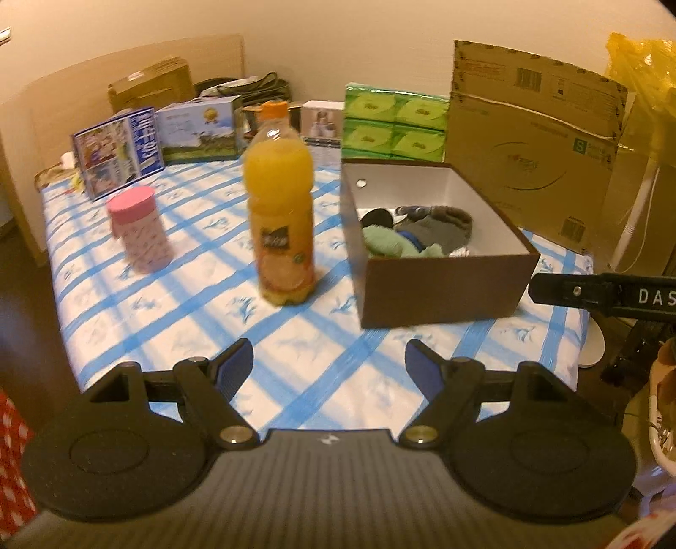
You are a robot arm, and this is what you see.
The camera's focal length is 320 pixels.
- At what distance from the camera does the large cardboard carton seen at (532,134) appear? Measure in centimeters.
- 51.5 cm
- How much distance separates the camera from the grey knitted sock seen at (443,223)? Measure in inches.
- 20.0 in
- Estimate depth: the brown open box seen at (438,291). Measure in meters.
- 0.374 m
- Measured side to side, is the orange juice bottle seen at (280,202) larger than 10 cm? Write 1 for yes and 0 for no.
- 0
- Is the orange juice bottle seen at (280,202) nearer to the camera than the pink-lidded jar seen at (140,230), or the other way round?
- The orange juice bottle
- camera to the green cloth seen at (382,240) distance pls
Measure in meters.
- 0.474 m
